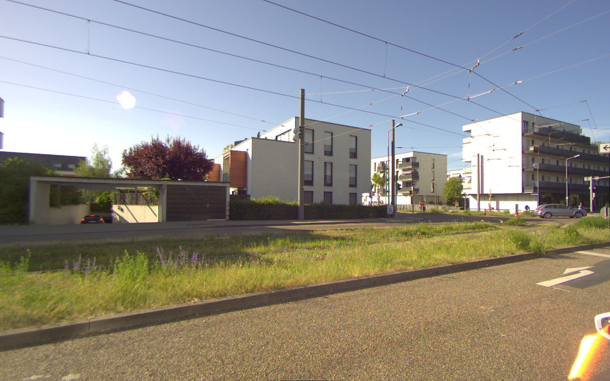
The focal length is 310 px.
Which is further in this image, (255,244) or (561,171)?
(561,171)

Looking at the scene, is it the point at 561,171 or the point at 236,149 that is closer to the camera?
the point at 236,149

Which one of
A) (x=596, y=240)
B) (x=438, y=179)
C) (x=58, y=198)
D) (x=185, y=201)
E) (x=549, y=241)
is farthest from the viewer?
(x=438, y=179)

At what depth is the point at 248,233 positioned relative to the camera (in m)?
13.0

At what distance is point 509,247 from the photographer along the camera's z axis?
8136 mm

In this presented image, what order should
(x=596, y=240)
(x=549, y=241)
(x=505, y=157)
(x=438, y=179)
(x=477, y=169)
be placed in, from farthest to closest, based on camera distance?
(x=438, y=179) > (x=477, y=169) > (x=505, y=157) > (x=596, y=240) > (x=549, y=241)

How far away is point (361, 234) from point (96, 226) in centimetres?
1326

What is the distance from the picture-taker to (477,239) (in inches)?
384

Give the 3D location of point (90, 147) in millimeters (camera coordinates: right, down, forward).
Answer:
(-35058, -7040, 50548)

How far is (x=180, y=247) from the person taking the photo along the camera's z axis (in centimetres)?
892

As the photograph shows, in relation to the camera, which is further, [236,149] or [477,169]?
[477,169]

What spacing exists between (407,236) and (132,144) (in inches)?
1144

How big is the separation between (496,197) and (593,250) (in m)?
56.1

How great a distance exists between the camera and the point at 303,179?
97.8ft

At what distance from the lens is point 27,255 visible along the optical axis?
7457mm

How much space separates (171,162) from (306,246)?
2031cm

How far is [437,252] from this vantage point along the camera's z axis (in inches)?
286

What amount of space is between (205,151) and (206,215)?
9120mm

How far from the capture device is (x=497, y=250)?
7827mm

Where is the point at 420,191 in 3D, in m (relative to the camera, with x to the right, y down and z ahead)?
(27.59, -0.23, 76.37)

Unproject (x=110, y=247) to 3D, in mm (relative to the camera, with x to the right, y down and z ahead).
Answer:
(-5774, 1531, 9151)

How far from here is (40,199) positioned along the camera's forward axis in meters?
18.1

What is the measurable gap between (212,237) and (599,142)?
19.1m
